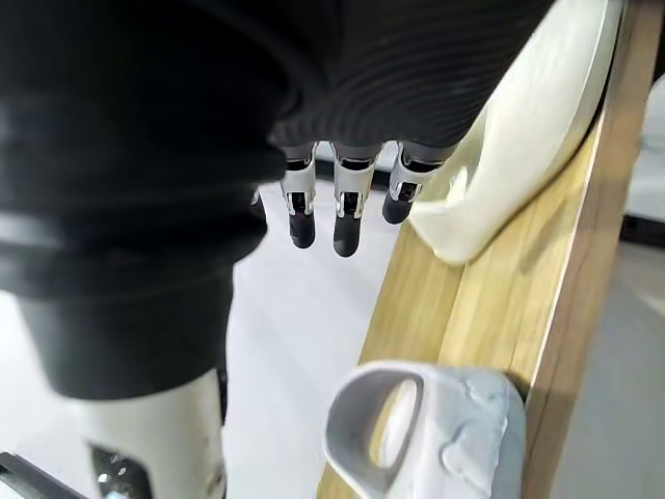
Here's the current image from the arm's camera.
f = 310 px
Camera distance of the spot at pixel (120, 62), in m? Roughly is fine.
0.04 meters.
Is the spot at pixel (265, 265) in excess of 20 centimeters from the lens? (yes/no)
Yes.
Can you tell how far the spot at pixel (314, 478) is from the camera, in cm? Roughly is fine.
40 centimeters.
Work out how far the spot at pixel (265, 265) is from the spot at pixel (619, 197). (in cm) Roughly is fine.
39 centimeters.
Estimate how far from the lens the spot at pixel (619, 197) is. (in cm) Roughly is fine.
15 centimeters.
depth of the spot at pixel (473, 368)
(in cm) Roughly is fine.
14 centimeters.
